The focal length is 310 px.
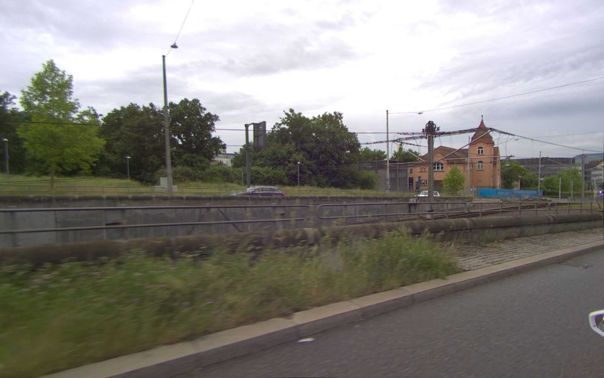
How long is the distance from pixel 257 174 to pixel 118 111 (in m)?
24.9

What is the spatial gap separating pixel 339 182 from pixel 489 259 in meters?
51.5

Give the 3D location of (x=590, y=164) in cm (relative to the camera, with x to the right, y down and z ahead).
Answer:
(3587, -327, 3888)

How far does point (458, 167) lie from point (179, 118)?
169ft

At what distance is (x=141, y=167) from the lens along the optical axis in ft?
154

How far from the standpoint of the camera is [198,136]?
4780 centimetres

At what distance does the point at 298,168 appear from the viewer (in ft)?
175

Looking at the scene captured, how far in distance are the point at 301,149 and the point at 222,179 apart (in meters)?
16.5

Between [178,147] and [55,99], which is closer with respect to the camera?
[55,99]

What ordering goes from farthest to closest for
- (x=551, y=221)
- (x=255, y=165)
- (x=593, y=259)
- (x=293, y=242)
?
(x=255, y=165), (x=551, y=221), (x=593, y=259), (x=293, y=242)

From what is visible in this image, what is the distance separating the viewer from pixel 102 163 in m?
40.8

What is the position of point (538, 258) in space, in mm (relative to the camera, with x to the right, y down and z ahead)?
(4964, 1363, 6573)

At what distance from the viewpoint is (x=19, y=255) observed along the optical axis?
13.4 meters

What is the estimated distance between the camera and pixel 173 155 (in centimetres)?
4276

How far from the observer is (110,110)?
49.2 meters

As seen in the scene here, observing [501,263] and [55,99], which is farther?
[55,99]

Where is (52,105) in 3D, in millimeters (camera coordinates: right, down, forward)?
(-19240, -6295, 23645)

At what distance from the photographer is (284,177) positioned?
49.1 m

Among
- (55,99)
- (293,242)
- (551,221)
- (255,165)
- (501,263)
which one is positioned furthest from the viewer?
(255,165)

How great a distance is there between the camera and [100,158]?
40.8m

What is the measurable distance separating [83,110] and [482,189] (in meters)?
72.5

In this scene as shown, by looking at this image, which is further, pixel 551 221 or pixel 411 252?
pixel 551 221

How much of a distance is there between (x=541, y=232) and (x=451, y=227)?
4286 millimetres
